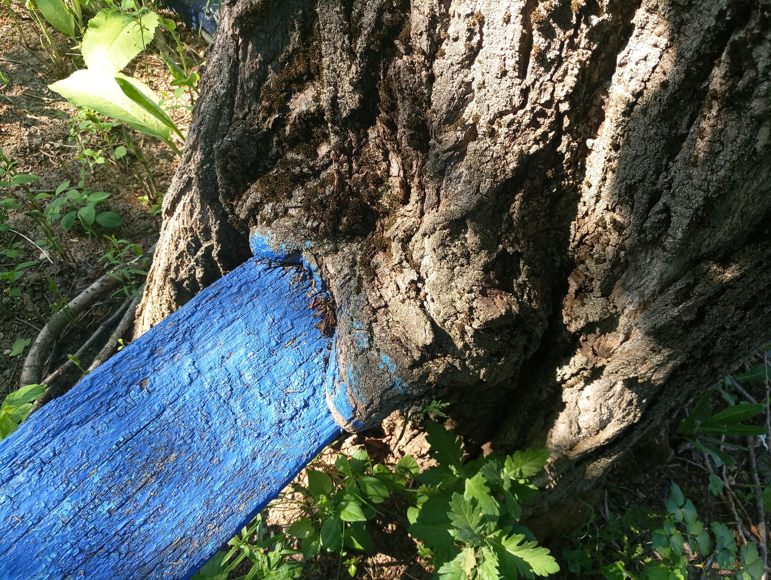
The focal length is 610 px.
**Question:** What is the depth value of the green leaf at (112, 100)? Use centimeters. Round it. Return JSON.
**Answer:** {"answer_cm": 66}

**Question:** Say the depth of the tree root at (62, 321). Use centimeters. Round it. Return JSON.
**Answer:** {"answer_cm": 68}

